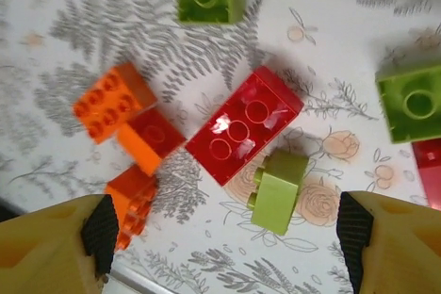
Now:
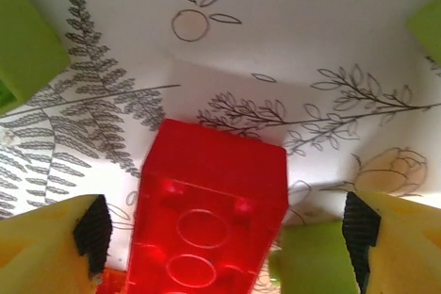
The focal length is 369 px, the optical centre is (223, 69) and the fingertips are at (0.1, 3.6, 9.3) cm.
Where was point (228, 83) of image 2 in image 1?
[295, 65]
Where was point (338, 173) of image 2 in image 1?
[319, 132]
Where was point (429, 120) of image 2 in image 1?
[368, 124]
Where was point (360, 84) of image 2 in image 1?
[348, 93]
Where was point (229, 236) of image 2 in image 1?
[265, 121]
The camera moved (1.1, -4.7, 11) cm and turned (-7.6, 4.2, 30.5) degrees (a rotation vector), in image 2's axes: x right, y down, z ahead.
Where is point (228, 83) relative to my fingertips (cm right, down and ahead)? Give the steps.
In image 1: (295, 65)
Lens distortion: small
Without the rotation = (295, 65) rotated by (7.6, -4.2, -30.5) degrees = (245, -11)
Parallax in y = -11 - 83 = -94 px
Pixels from centre = -11 - 69 = -80 px
Depth = (focal length * move down - pixels from centre * move ahead) / parallax = (369 * (-4.7) - (-80) * 11) / (-94) = (-1734.3 - (-880)) / (-94) = -854.3 / (-94) = 9.1 cm
Right of the camera = (x - centre x) * depth / focal length = (228 - 223) * 9.1 / 369 = 0.1 cm
Down from the camera = (y - centre y) * depth / focal length = (83 - 69) * 9.1 / 369 = 0.3 cm
Offset = (right, down, depth) - fingertips = (0.1, 0.3, 9.1) - (0.1, 3.6, 9.3) = (0.0, -3.3, -0.2) cm
Would the fingertips close on that exact spot? no
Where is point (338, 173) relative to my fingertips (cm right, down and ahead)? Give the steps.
In image 1: (319, 132)
Lens distortion: small
Without the rotation = (319, 132) rotated by (7.6, -4.2, -30.5) degrees = (297, 35)
Parallax in y = 35 - 173 = -138 px
Pixels from centre = 35 - 69 = -34 px
Depth = (focal length * move down - pixels from centre * move ahead) / parallax = (369 * (-4.7) - (-34) * 11) / (-138) = (-1734.3 - (-374)) / (-138) = -1360.3 / (-138) = 9.9 cm
Right of the camera = (x - centre x) * depth / focal length = (338 - 223) * 9.9 / 369 = 3.1 cm
Down from the camera = (y - centre y) * depth / focal length = (173 - 69) * 9.9 / 369 = 2.8 cm
Offset = (right, down, depth) - fingertips = (3.1, 2.8, 9.9) - (0.1, 3.6, 9.3) = (3.0, -0.8, 0.6) cm
Would the fingertips close on that exact spot? maybe
